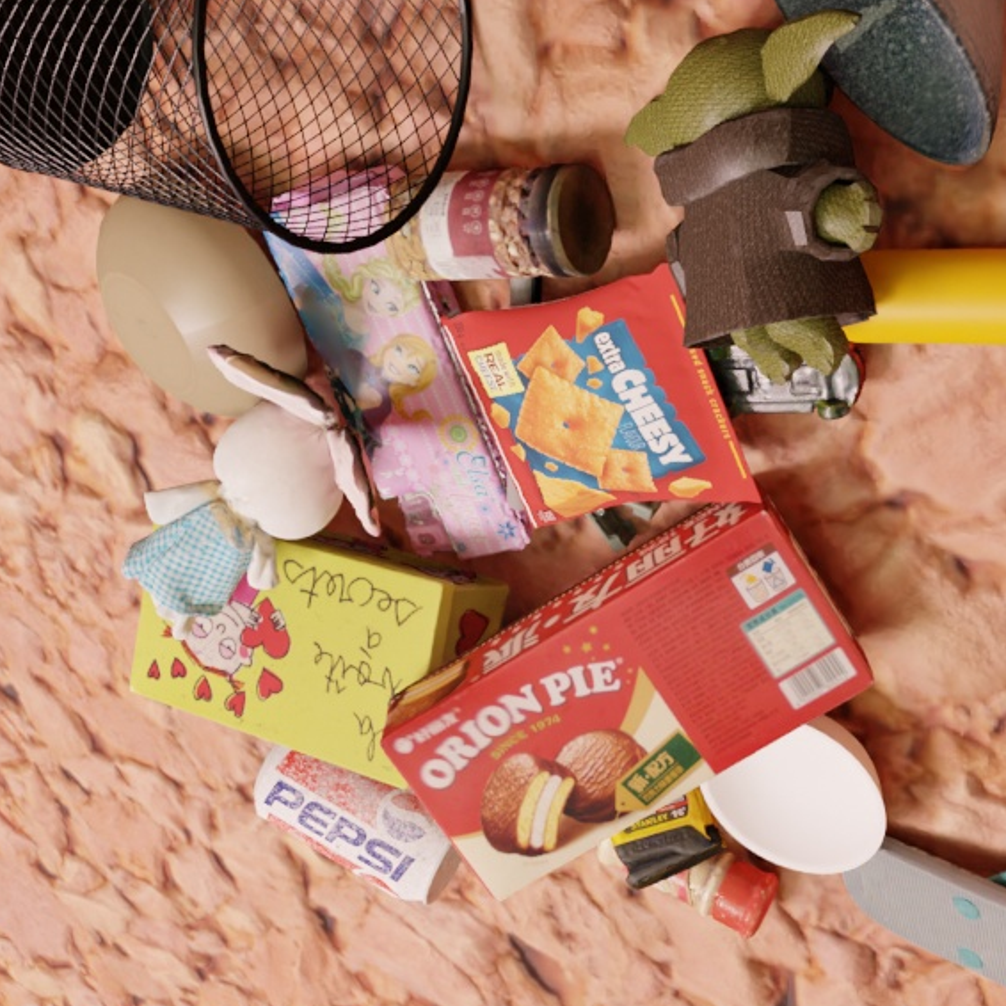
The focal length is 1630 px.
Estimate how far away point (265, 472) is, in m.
0.86
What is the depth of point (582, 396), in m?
0.81
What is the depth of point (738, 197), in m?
0.67
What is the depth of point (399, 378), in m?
0.87
